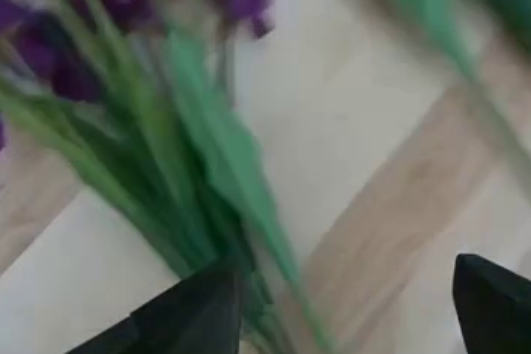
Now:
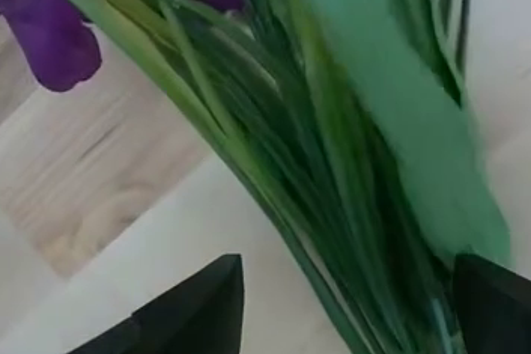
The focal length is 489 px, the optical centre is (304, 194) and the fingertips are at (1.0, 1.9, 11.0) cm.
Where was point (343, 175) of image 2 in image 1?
[177, 190]
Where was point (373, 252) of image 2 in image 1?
[203, 234]
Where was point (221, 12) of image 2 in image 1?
[79, 101]
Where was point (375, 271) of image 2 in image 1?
[206, 245]
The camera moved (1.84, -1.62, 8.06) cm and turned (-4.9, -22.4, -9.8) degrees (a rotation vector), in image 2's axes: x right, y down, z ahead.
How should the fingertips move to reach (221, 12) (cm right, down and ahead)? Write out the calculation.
Same point in image 1: (79, 101)
Lens distortion: small
Without the rotation = (79, 101) rotated by (4.9, 22.4, 9.8) degrees = (302, 48)
Disparity in x = 302 - 221 = 81 px
Pixels from centre = 302 - 304 = -2 px
Depth = (focal length * move right - pixels from centre * move ahead) / disparity = (489 * 1.84 - (-2) * 8.06) / 81 = (899.76 - (-16.12)) / 81 = 915.88 / 81 = 11.3 cm
Right of the camera = (x - centre x) * depth / focal length = (221 - 304) * 11.3 / 489 = -1.9 cm
Down from the camera = (y - centre y) * depth / focal length = (12 - 194) * 11.3 / 489 = -4.2 cm
From the fingertips = (right, down, depth) - fingertips = (-1.9, -4.2, 11.3) - (1.0, 1.9, 11.0) = (-2.9, -6.1, 0.3) cm
Between the fingers? no
